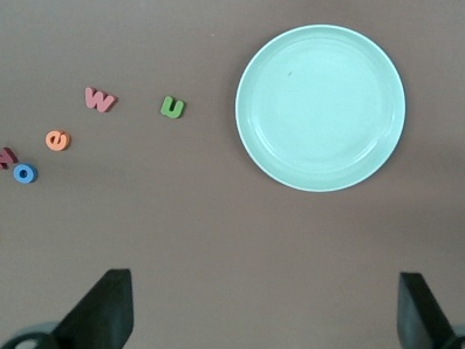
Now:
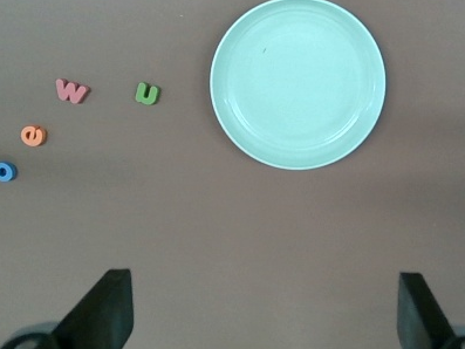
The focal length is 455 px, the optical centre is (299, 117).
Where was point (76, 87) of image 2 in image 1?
[104, 96]
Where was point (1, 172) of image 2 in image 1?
[22, 174]
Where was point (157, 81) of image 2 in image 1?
[183, 96]
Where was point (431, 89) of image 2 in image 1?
[448, 122]
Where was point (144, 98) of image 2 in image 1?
[169, 112]
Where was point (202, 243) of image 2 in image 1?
[213, 257]
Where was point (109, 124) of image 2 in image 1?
[133, 134]
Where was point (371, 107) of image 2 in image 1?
[389, 135]
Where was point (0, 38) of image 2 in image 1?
[35, 43]
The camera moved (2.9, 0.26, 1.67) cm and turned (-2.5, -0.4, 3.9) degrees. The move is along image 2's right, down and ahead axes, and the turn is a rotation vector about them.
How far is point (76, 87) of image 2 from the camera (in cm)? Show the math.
Match in image 1: (104, 96)
Lens distortion: small
Corrected for the turn = (104, 96) rotated by (2.5, 0.4, -3.9) degrees = (106, 89)
Parallax in x = 106 - 76 = 30 px
Pixels from centre = 106 - 299 = -193 px
Depth = (focal length × move right - pixels from centre × move ahead) / parallax = (455 × 2.9 - (-193) × 1.67) / 30 = (1319.5 - (-322.31)) / 30 = 1641.81 / 30 = 54.7 cm
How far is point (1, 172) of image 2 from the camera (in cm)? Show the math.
Match in image 1: (22, 174)
Lens distortion: small
Corrected for the turn = (22, 174) rotated by (2.5, 0.4, -3.9) degrees = (32, 172)
Parallax in x = 32 - 1 = 31 px
Pixels from centre = 32 - 299 = -267 px
Depth = (focal length × move right - pixels from centre × move ahead) / parallax = (455 × 2.9 - (-267) × 1.67) / 31 = (1319.5 - (-445.89)) / 31 = 1765.39 / 31 = 56.9 cm
